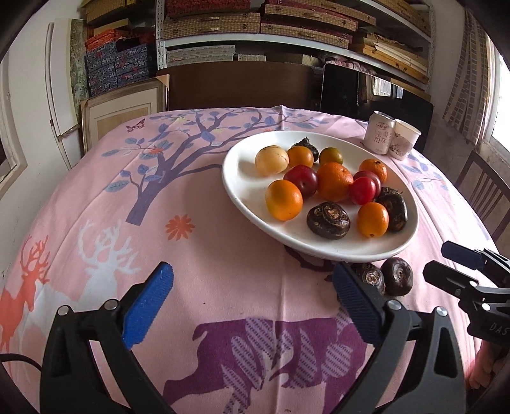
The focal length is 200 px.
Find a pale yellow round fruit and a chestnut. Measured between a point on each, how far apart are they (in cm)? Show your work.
Pale yellow round fruit: pixel (271, 160), depth ≈ 23.0 cm
Chestnut: pixel (328, 220), depth ≈ 16.7 cm
Offset across the image ≈ 8.2 cm
Depth offset = 23.0 - 16.7 = 6.3 cm
Distance = √(offset across the image² + depth offset²) = √(8.2² + 6.3²) = 10.3 cm
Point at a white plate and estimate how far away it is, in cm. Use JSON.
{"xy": [245, 187], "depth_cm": 22.1}
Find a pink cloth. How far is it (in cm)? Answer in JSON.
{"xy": [250, 331], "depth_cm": 12.5}
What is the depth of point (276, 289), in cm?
15.1
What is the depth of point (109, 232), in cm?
17.7
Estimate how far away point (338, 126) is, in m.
0.451
